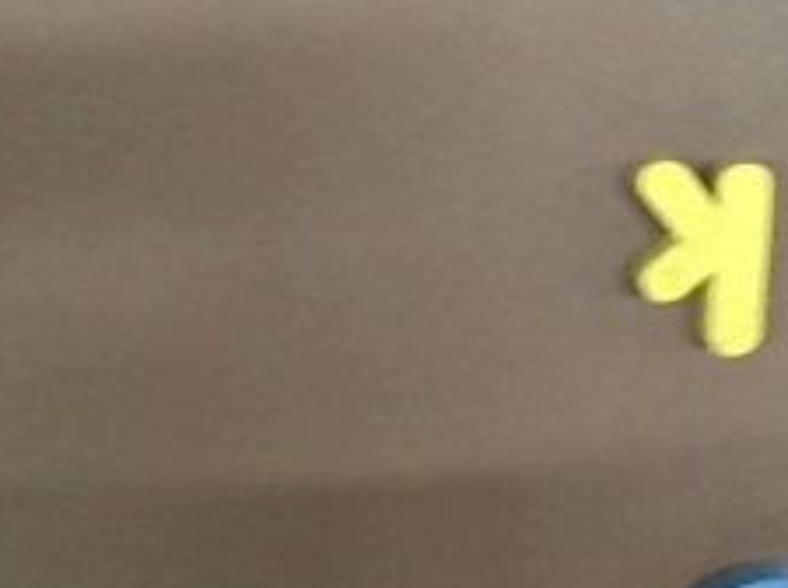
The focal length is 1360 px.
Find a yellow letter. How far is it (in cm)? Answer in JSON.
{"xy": [716, 250], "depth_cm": 22.6}
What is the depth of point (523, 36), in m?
0.226
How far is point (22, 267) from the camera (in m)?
0.232
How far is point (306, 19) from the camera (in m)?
0.225
